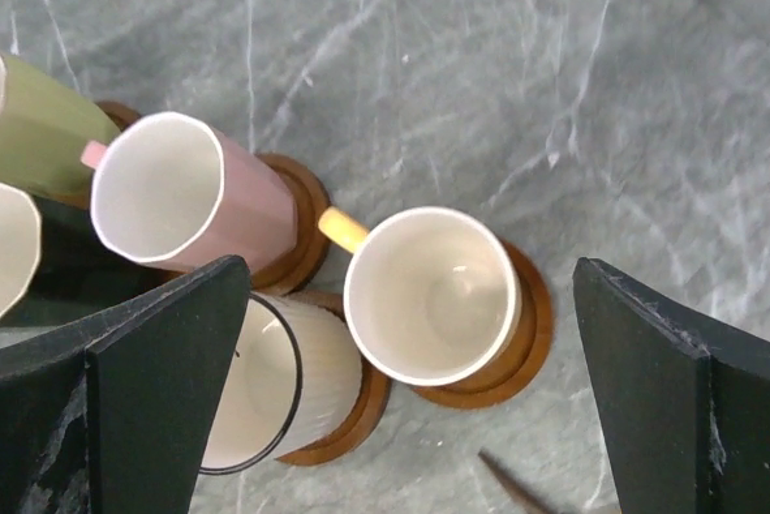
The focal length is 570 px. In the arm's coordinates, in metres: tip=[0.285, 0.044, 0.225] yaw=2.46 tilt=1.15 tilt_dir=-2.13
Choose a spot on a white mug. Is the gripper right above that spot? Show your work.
White mug: at (431, 298)
Where the gripper would land: (516, 317)
Gap right in the picture ≈ -0.054 m
Gap up in the picture ≈ 0.013 m
Picture right, in the arm's axes = (cos(yaw), sin(yaw)) = (cos(2.46), sin(2.46)) = (-0.777, 0.630)
Picture up, in the arm's axes = (-sin(yaw), cos(yaw)) = (-0.630, -0.777)
Move = gap right * picture right + gap up * picture up = -0.054 * (-0.777, 0.630) + 0.013 * (-0.630, -0.777) = (0.034, -0.044) m
Goal = tip + move = (0.285, 0.044) + (0.034, -0.044) = (0.319, 0.000) m
Length of the move = sqrt(0.034^2 + (-0.044)^2) = 0.056 m
Lined up (within 0.02 m)? 0.056 >= 0.02, so no
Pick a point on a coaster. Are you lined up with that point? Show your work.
Coaster: at (347, 436)
Where the gripper would land: (516, 317)
Gap right in the picture ≈ -0.106 m
Gap up in the picture ≈ -0.072 m
Picture right, in the arm's axes = (cos(yaw), sin(yaw)) = (cos(2.46), sin(2.46)) = (-0.777, 0.630)
Picture up, in the arm's axes = (-sin(yaw), cos(yaw)) = (-0.630, -0.777)
Move = gap right * picture right + gap up * picture up = -0.106 * (-0.777, 0.630) + (-0.072) * (-0.630, -0.777) = (0.128, -0.011) m
Goal = tip + move = (0.285, 0.044) + (0.128, -0.011) = (0.413, 0.033) m
Length of the move = sqrt(0.128^2 + (-0.011)^2) = 0.128 m
Lined up (within 0.02 m)? 0.128 >= 0.02, so no
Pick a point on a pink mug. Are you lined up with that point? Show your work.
Pink mug: at (193, 204)
Where the gripper would land: (516, 317)
Gap right in the picture ≈ -0.197 m
Gap up in the picture ≈ 0.070 m
Picture right, in the arm's axes = (cos(yaw), sin(yaw)) = (cos(2.46), sin(2.46)) = (-0.777, 0.630)
Picture up, in the arm's axes = (-sin(yaw), cos(yaw)) = (-0.630, -0.777)
Move = gap right * picture right + gap up * picture up = -0.197 * (-0.777, 0.630) + 0.070 * (-0.630, -0.777) = (0.109, -0.179) m
Goal = tip + move = (0.285, 0.044) + (0.109, -0.179) = (0.394, -0.135) m
Length of the move = sqrt(0.109^2 + (-0.179)^2) = 0.210 m
Lined up (within 0.02 m)? 0.210 >= 0.02, so no
